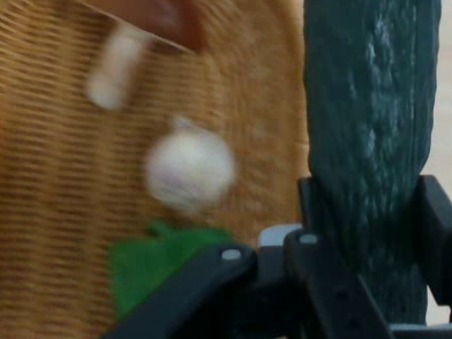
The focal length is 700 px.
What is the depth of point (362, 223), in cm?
17.8
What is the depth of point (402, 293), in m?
0.184
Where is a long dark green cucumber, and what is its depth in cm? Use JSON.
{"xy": [371, 46], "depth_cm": 17.0}
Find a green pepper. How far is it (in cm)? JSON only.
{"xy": [153, 264], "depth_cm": 33.6}
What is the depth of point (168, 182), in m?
0.372
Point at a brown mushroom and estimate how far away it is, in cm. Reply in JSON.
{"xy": [135, 16], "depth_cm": 36.2}
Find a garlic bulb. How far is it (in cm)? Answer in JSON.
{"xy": [189, 165], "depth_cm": 36.9}
